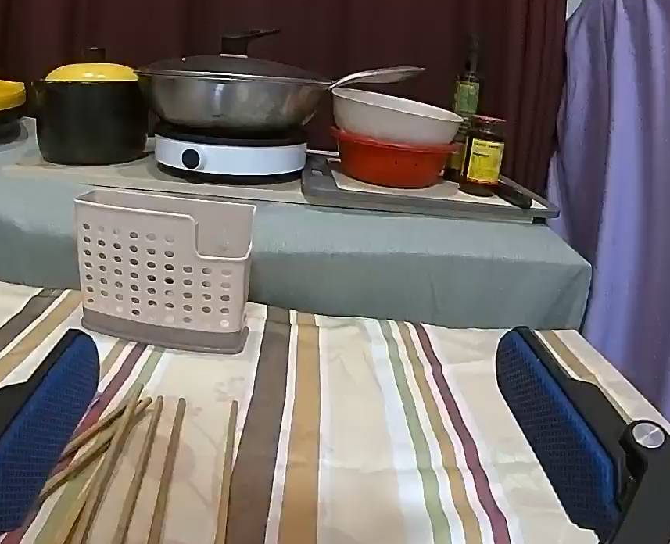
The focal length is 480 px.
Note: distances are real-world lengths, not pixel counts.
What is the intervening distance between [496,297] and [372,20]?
0.719 metres

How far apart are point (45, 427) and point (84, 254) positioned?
0.430m

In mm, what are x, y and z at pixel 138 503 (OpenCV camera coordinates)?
(-128, 164, 283)

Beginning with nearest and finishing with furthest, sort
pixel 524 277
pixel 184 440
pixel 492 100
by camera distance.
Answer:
pixel 184 440, pixel 524 277, pixel 492 100

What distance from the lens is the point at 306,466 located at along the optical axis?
352mm

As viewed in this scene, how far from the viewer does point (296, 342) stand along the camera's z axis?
0.531 meters

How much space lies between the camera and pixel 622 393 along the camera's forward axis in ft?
1.510

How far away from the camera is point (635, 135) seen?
26.03 inches

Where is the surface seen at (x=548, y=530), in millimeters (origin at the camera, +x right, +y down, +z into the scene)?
(157, 195, 292)

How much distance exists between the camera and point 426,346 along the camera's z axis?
1.806ft

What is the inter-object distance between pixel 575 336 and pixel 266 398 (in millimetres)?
416

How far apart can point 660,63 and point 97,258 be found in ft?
2.763

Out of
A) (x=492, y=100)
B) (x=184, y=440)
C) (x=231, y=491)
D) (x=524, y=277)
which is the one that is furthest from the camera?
(x=492, y=100)

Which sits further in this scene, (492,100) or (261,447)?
(492,100)

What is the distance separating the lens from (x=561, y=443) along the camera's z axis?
0.084 metres

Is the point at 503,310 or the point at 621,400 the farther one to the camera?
the point at 503,310

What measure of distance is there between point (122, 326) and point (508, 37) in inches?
36.21

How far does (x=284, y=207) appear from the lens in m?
0.673

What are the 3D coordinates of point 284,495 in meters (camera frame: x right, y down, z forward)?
(-0.033, 0.162, 0.318)

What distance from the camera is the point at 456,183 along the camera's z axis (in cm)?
82.5

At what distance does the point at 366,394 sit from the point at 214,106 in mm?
436

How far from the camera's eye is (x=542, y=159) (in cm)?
97.3

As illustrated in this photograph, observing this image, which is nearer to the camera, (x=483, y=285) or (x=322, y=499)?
(x=322, y=499)
